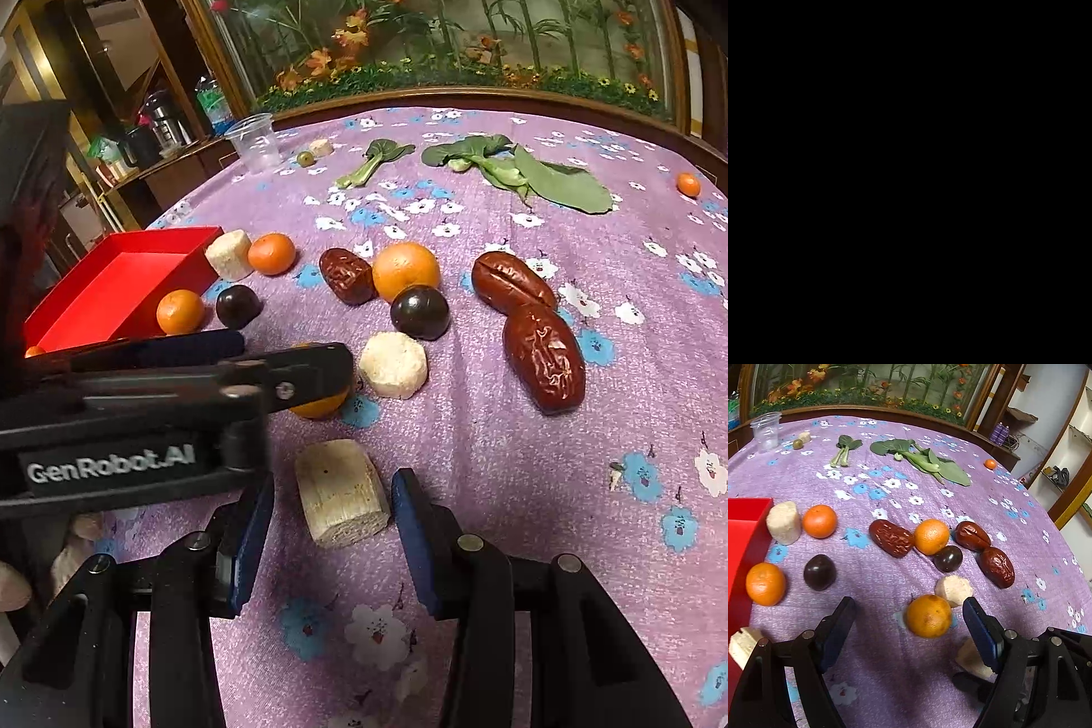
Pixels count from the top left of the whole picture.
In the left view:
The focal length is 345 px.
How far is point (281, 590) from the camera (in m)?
0.11
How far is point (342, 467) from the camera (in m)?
0.12
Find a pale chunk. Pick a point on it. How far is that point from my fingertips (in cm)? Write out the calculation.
Where the fingertips would meet: at (332, 481), depth ≈ 12.9 cm
Pale chunk: at (340, 492), depth ≈ 11.0 cm
Ahead = object depth − fingertip depth = 11.0 − 12.9 = -1.9 cm
Right of the fingertips ≈ 0.3 cm
Down from the fingertips ≈ -0.1 cm
Total distance = √(ahead² + right² + down²) = √((-1.9)² + 0.3² + (-0.1)²) = 1.9 cm
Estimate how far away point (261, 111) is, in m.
1.13
